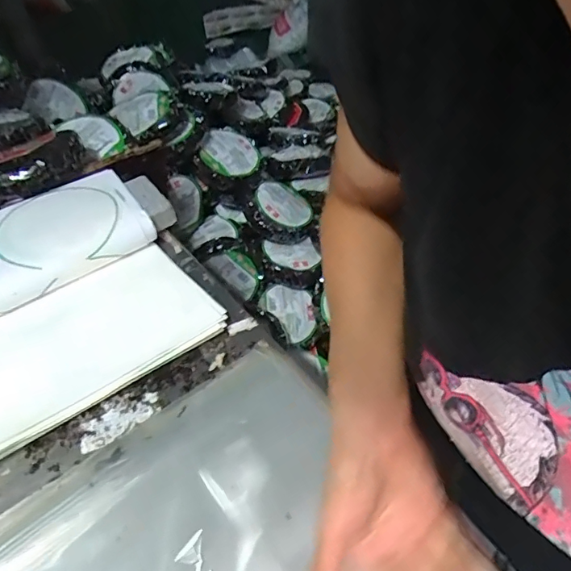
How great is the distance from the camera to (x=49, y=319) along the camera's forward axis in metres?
0.624

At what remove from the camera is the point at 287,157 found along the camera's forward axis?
4.620 ft

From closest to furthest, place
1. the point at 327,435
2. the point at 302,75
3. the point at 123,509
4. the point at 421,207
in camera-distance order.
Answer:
the point at 421,207, the point at 123,509, the point at 327,435, the point at 302,75

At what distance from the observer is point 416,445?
0.358 m

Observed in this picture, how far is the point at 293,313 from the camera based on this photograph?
1173mm

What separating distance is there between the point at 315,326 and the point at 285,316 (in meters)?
0.083

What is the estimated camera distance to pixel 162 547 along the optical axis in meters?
0.417

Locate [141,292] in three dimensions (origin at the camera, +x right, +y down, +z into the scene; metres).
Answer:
(-0.199, 0.009, 0.670)

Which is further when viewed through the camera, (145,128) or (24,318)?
(145,128)

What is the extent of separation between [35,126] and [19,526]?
29.91 inches

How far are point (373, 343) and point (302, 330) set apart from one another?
0.804 m

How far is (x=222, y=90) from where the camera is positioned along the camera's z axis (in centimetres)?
144.1

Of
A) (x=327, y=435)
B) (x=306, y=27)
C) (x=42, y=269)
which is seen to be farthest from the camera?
(x=306, y=27)

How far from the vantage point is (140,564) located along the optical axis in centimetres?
40.7

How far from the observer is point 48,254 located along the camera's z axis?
24.00 inches

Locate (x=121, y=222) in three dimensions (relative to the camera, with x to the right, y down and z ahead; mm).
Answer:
(-219, -83, 647)

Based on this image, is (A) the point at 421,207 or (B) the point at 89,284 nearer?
(A) the point at 421,207

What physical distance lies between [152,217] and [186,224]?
21.05 inches

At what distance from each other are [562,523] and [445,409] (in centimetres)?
8.0

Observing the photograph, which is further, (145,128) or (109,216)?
(145,128)

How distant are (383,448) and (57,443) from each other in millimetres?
329

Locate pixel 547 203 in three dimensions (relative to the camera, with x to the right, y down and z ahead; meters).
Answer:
(0.105, -0.033, 0.194)

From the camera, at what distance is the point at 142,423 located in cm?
49.2
